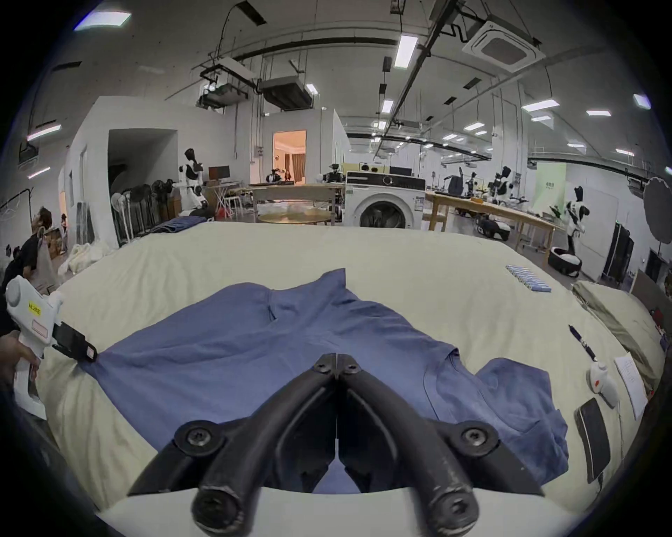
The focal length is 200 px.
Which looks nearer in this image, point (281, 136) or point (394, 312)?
point (394, 312)

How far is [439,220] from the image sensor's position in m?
2.371

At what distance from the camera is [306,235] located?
806 mm

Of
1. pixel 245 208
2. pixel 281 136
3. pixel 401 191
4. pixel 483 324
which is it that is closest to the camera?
pixel 483 324

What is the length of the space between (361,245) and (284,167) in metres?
6.739

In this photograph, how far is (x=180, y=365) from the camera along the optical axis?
8.65 inches

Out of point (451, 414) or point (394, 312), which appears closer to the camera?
point (451, 414)

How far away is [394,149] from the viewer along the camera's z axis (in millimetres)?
6982

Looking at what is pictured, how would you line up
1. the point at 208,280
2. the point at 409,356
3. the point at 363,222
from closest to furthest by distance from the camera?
the point at 409,356 → the point at 208,280 → the point at 363,222

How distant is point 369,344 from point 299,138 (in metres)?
7.061

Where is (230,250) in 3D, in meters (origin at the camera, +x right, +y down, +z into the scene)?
(-0.362, -0.063, 0.623)

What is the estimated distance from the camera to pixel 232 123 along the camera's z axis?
4589mm

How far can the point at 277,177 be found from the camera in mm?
3466

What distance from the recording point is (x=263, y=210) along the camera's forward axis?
75.55 inches

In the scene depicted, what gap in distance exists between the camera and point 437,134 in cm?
644.2

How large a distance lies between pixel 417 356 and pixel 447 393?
77 mm

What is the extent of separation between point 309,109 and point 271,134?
1502 millimetres

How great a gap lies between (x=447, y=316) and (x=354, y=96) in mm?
9329

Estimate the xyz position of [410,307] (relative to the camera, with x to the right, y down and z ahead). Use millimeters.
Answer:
(149, 79, 377)

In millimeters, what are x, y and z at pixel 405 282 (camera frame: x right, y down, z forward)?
(169, 34, 467)

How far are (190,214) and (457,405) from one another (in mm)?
4169

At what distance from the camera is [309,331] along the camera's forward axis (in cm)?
31.8

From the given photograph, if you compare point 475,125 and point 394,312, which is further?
point 475,125
